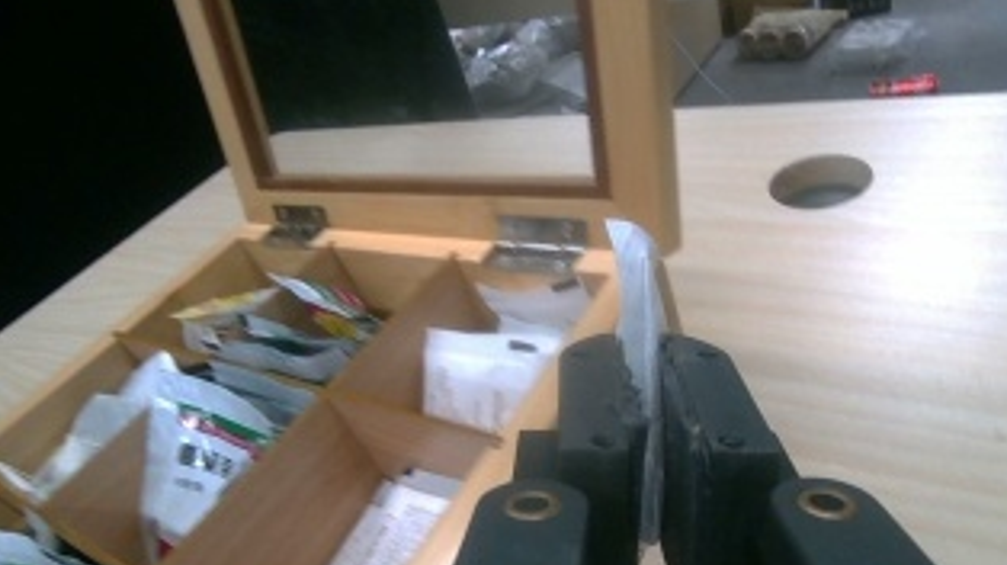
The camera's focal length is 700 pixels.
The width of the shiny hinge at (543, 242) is 18 millimetres.
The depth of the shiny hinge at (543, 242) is 240 millimetres.
